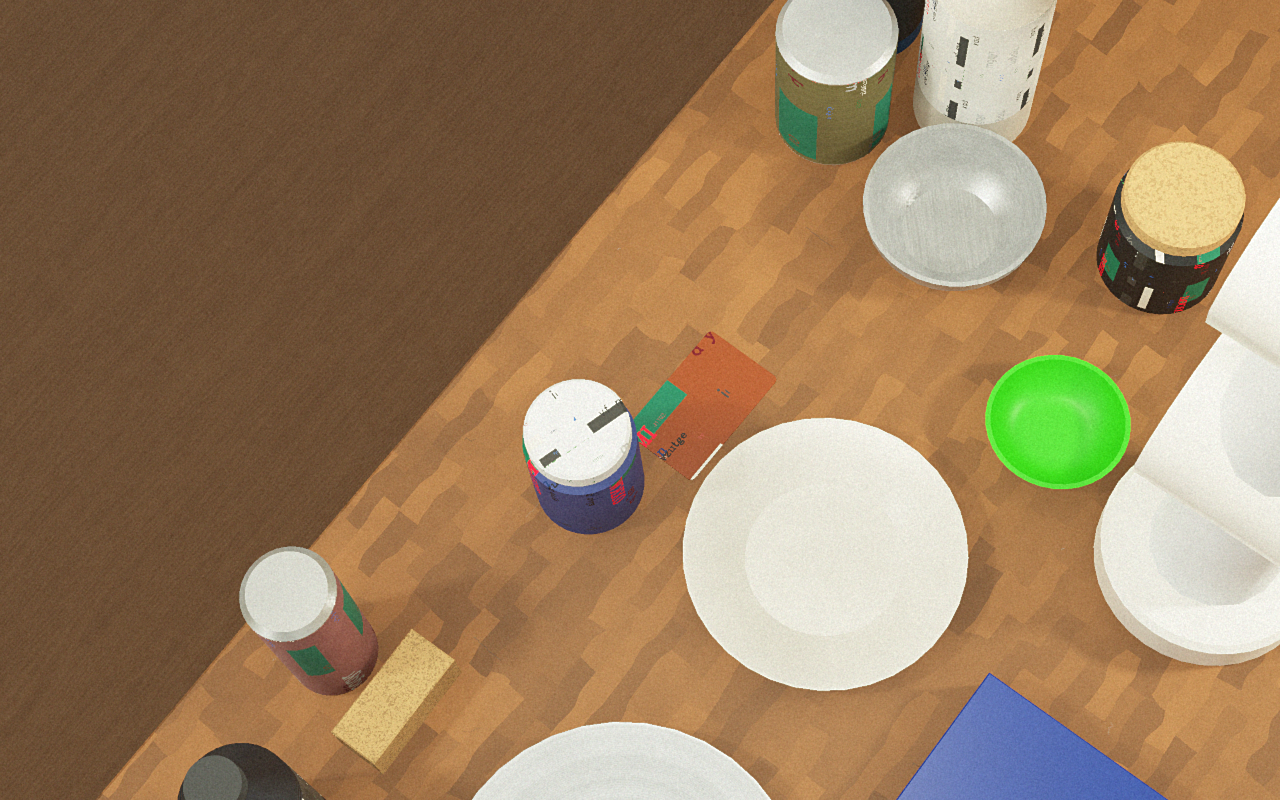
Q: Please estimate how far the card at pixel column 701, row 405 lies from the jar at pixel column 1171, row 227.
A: 11.8 inches.
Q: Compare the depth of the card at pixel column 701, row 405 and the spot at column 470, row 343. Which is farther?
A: The spot at column 470, row 343.
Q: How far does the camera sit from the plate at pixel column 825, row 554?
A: 47.9 inches.
